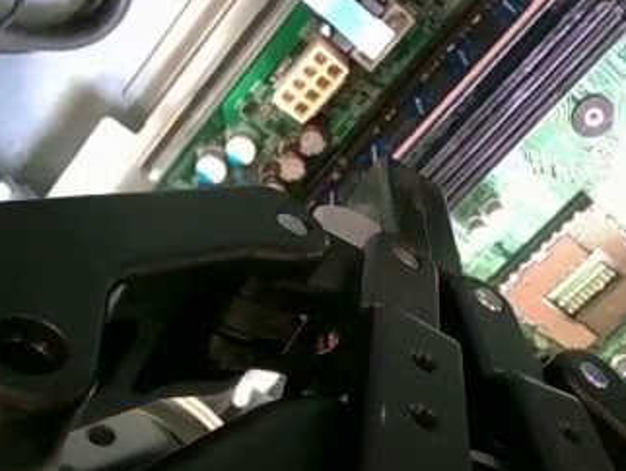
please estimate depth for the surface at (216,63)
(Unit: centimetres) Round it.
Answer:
21 centimetres or so.
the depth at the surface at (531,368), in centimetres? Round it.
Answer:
It's 11 centimetres away.
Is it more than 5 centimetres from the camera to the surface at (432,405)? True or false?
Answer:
true
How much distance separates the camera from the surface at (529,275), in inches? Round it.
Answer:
Roughly 9 inches from the viewpoint.
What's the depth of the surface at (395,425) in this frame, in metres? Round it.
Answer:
Approximately 0.08 metres.
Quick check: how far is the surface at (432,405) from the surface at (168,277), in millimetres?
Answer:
I'd say 34 millimetres.
